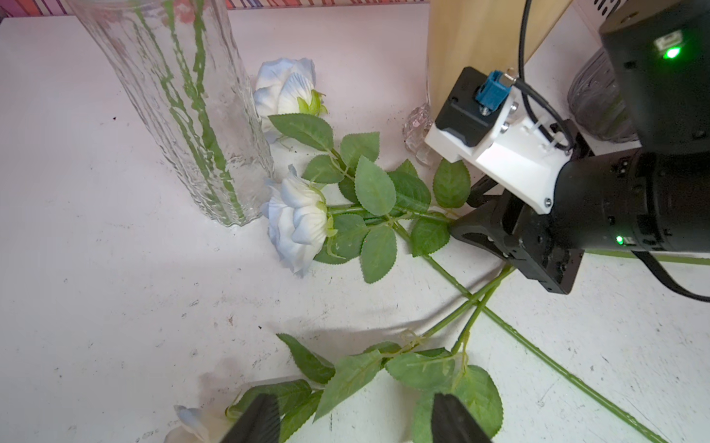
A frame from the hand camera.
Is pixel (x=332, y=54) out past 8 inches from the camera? Yes.
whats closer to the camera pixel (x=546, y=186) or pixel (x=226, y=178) Pixel (x=546, y=186).
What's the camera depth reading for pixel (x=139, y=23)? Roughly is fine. 6 inches.
